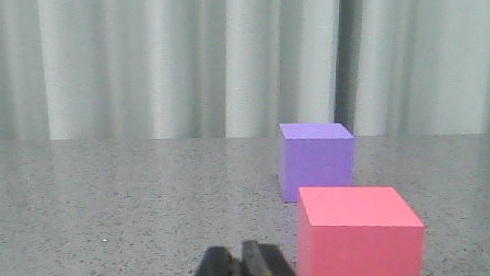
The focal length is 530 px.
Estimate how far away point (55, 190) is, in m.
0.524
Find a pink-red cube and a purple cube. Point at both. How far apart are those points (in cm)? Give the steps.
Pink-red cube: at (361, 234), depth ≈ 28.7 cm
Purple cube: at (317, 152), depth ≈ 47.6 cm
Offset across the image ≈ 4.6 cm
Depth offset = 47.6 − 28.7 = 18.9 cm
Straight-line distance = √(offset across the image² + depth offset²) = √(4.6² + 18.9²) = 19.5 cm
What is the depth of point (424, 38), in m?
0.722
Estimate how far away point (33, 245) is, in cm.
40.5
